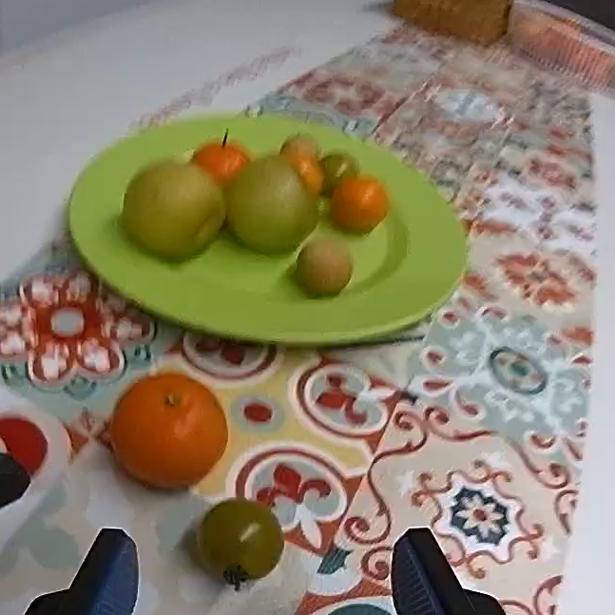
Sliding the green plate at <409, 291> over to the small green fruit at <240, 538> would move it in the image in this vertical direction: down.
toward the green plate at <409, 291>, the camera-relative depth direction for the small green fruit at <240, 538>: farther
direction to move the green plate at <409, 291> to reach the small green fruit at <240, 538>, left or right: left
